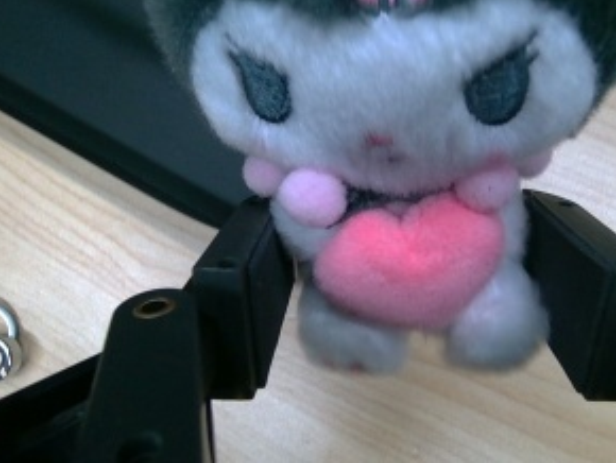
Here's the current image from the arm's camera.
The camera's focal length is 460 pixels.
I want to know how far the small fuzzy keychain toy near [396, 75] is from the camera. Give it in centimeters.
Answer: Maybe 6.5cm.
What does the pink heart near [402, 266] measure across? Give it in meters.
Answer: I'd put it at 0.026m.
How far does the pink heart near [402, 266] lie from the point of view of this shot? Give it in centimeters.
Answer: It's 7.7cm away.
